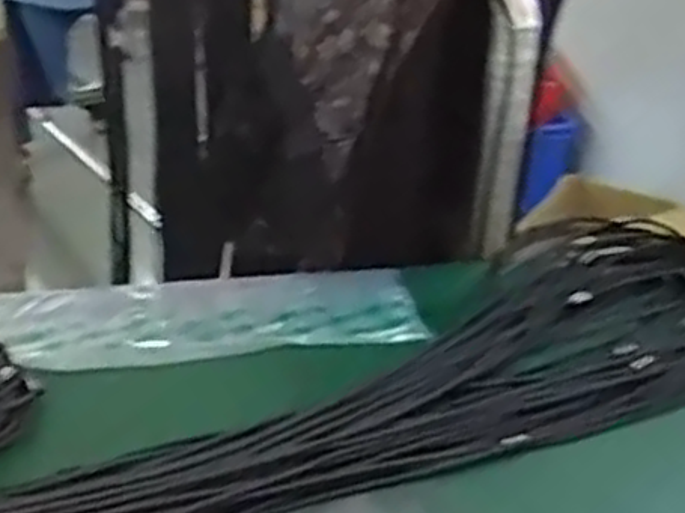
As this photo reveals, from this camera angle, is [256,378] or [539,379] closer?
[539,379]

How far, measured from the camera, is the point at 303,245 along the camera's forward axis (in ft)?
3.035

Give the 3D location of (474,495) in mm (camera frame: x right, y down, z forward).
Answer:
(79, 144, 642)

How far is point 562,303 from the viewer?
30.69 inches

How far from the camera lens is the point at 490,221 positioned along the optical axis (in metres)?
0.863

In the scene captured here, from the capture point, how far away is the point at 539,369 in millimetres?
735

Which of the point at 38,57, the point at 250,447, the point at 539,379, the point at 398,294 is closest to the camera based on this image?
the point at 250,447

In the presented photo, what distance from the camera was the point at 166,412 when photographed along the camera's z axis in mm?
854

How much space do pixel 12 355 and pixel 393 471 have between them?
10.79 inches

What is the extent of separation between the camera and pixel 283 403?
819mm

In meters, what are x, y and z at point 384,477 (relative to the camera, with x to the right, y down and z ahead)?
(0.025, 0.134, 0.643)

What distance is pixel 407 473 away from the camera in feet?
2.127

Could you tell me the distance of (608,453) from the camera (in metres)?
0.666

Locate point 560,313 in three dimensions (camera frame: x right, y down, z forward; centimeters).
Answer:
(15.7, 4.1, 77.3)

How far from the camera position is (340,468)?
0.638m

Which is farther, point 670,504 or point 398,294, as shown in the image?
point 398,294

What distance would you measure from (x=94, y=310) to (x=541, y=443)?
0.334m

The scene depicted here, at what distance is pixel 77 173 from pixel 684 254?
157.4 centimetres

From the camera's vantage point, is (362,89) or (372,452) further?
(362,89)

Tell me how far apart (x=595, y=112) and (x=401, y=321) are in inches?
63.41

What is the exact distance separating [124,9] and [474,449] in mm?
874

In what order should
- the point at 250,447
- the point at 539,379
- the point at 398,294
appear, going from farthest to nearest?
the point at 398,294, the point at 539,379, the point at 250,447

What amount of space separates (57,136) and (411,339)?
1667 mm
